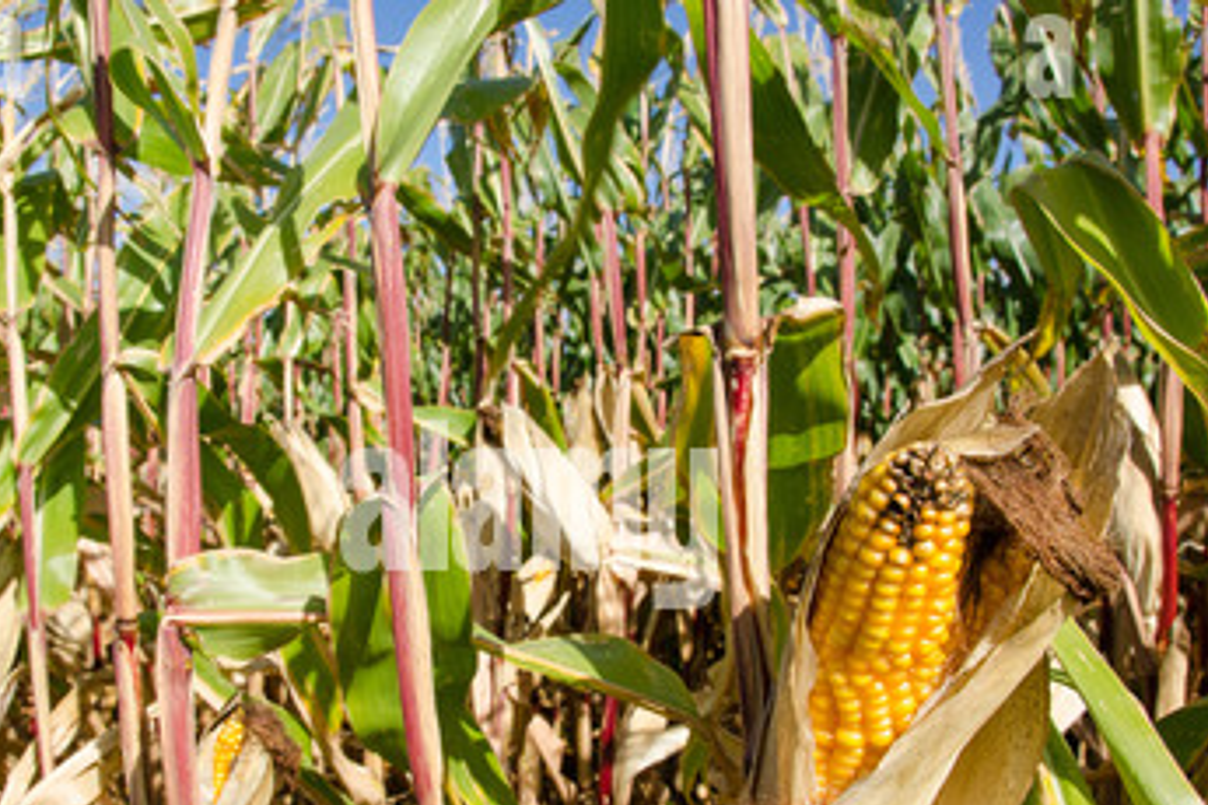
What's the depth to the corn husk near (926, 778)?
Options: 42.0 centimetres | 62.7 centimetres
62.7 centimetres
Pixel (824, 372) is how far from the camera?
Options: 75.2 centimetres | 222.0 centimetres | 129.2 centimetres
75.2 centimetres
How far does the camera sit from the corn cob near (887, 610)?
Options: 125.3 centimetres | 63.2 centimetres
63.2 centimetres
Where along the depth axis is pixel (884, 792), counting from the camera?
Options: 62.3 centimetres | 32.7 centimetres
62.3 centimetres
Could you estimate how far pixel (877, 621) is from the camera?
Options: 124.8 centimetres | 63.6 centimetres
63.6 centimetres
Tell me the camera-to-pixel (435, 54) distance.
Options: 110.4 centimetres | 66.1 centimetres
66.1 centimetres
